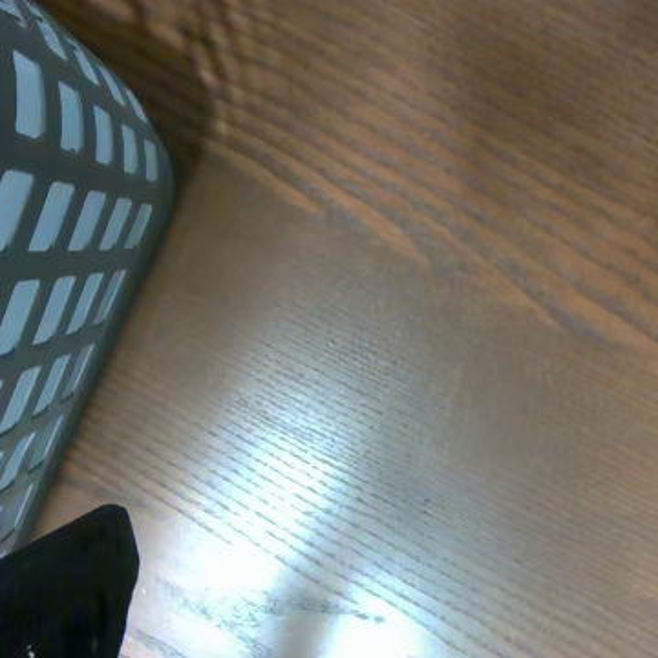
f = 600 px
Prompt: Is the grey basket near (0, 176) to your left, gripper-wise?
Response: Yes

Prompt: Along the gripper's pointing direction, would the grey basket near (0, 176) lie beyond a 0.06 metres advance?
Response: Yes

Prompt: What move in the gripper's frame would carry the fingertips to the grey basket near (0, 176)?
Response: Left by 0.107 metres, up by 0.041 metres, forward by 0.084 metres

